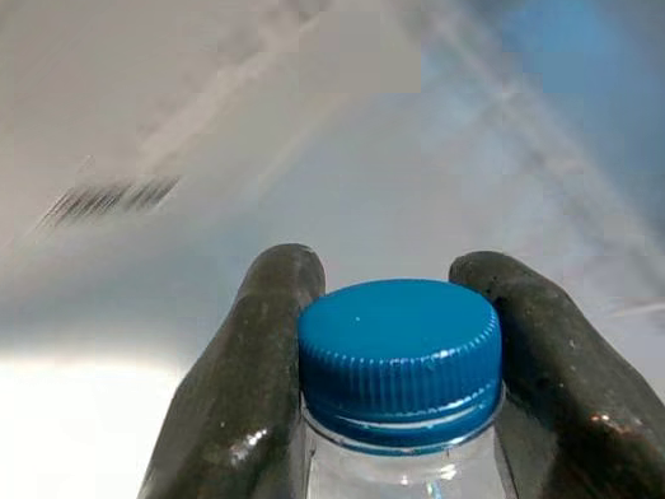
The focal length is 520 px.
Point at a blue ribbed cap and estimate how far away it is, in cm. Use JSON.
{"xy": [399, 355], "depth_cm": 6.3}
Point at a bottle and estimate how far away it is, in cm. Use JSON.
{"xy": [403, 387], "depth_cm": 6.2}
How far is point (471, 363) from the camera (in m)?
0.064
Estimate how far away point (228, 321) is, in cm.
7.3
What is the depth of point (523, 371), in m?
0.067
